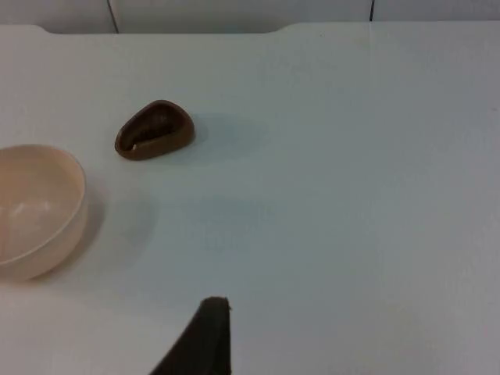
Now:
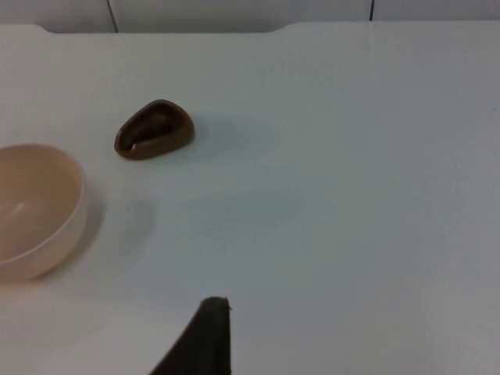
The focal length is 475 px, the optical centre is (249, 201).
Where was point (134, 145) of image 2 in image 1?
[135, 145]
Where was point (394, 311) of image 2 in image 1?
[395, 311]
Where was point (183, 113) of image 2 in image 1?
[183, 113]
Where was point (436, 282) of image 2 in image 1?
[436, 282]
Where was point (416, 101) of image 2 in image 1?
[416, 102]
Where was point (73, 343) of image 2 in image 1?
[74, 343]
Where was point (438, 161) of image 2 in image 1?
[438, 161]
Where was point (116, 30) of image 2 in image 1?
[117, 31]
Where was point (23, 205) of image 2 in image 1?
[23, 205]
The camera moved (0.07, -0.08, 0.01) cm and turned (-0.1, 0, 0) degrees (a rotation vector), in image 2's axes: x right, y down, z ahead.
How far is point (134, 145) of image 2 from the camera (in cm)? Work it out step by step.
In image 1: (135, 145)
Lens distortion: small
Corrected for the turn = (135, 145) rotated by (0.1, 0, 0) degrees = (135, 144)
Shift in x = 135 − 134 = 1 px, too small to triangulate
Depth ≈ 53.9 cm
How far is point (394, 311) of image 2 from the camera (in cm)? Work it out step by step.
In image 1: (395, 311)
Lens distortion: small
Corrected for the turn = (395, 311) rotated by (0.1, 0, 0) degrees = (395, 310)
Shift in x = 395 − 394 = 1 px, too small to triangulate
Depth ≈ 41.6 cm
